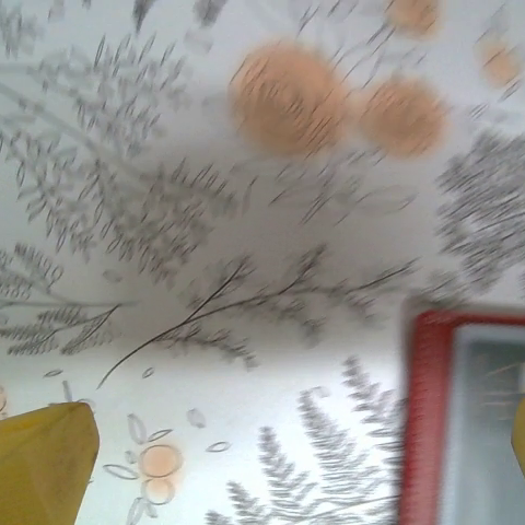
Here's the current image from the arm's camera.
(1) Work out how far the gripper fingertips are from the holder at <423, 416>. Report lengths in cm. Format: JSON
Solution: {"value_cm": 7.5}
